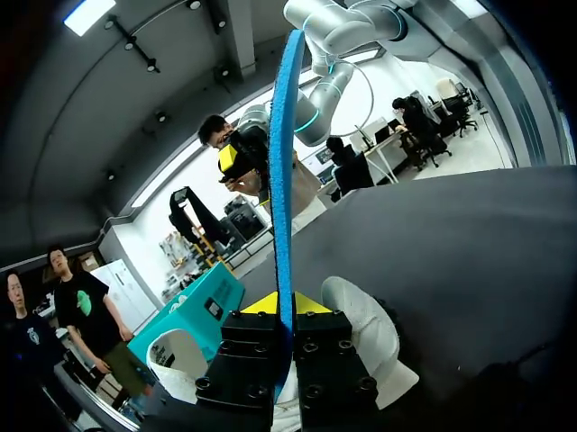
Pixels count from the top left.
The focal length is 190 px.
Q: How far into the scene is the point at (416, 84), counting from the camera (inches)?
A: 112.8
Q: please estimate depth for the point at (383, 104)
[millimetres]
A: 3050
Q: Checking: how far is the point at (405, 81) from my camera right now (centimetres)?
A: 298.1
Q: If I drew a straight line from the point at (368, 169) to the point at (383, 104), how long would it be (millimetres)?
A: 2316
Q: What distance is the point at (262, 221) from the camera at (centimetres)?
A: 271.1
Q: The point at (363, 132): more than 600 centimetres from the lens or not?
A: no
